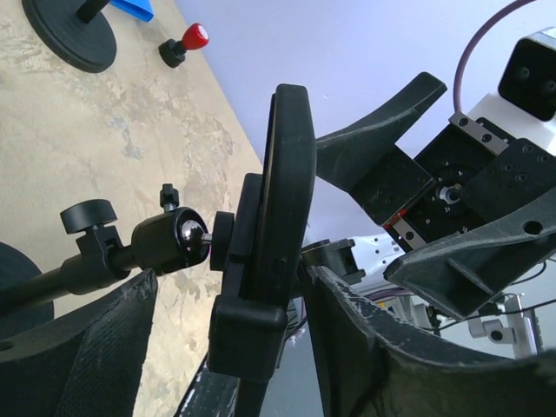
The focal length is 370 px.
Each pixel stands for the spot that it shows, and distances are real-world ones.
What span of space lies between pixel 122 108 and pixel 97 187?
0.426ft

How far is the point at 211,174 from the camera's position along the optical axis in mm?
601

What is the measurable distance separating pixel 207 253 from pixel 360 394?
0.326ft

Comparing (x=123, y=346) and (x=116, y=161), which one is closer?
(x=123, y=346)

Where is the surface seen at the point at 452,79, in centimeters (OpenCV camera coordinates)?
(31.5, -23.4, 69.3)

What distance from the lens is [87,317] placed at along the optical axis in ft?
0.290

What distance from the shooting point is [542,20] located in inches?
24.75

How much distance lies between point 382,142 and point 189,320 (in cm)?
30.2

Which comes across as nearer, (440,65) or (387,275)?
(387,275)

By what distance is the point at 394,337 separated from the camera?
91 mm

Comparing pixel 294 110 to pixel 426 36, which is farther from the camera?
pixel 426 36

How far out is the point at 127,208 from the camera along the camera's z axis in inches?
16.03

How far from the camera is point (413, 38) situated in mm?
681

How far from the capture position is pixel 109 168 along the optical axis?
403 mm

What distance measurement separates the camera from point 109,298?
0.103 meters

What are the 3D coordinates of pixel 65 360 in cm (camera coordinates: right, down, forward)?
(-3.8, 2.7, 6.4)

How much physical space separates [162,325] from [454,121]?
33.5cm

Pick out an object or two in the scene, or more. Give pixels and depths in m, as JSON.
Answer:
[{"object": "phone stand", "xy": [170, 239], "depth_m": 0.157}]
